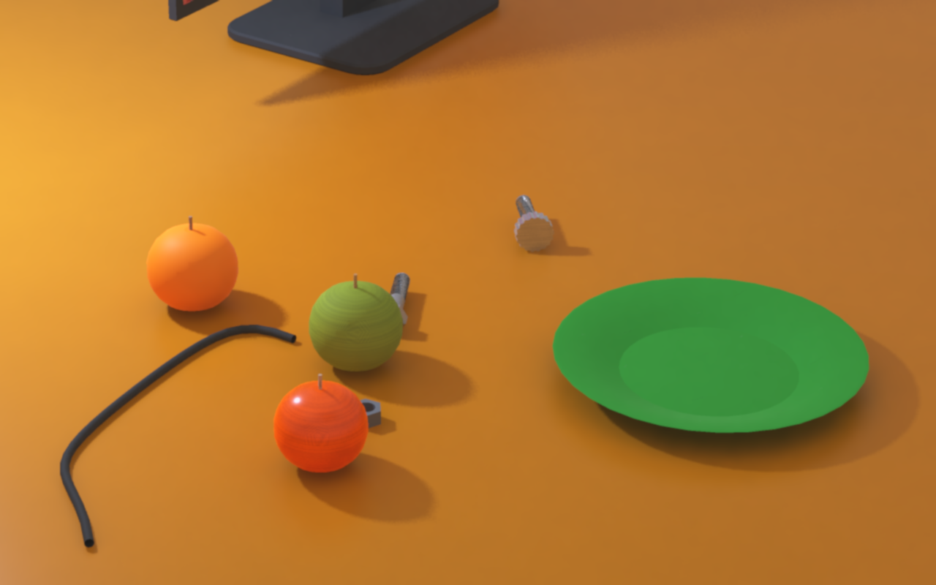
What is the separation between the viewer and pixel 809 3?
2.337 m

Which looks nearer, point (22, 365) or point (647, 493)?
point (647, 493)

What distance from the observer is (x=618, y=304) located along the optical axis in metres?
1.779

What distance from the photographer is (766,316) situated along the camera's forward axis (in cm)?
177.6

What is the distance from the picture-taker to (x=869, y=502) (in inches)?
62.40

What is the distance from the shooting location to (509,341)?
5.781 feet

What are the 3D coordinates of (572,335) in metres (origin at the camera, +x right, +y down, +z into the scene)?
(0.072, 0.029, 1.737)

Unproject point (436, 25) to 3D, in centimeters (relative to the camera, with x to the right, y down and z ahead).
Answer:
(-2.8, -23.8, 224.9)

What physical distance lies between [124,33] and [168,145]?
24.7 cm

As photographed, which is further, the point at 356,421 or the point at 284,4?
the point at 284,4

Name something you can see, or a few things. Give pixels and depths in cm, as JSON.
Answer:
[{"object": "bolt", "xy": [531, 227], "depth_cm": 187.3}]

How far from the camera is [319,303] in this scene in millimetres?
1703

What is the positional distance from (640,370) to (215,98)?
0.567 m

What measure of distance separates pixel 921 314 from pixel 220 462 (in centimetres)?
52.7

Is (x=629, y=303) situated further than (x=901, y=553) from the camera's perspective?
Yes

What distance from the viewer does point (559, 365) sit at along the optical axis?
1694 millimetres

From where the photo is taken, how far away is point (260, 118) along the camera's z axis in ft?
6.858

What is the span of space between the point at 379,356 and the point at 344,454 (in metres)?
0.130
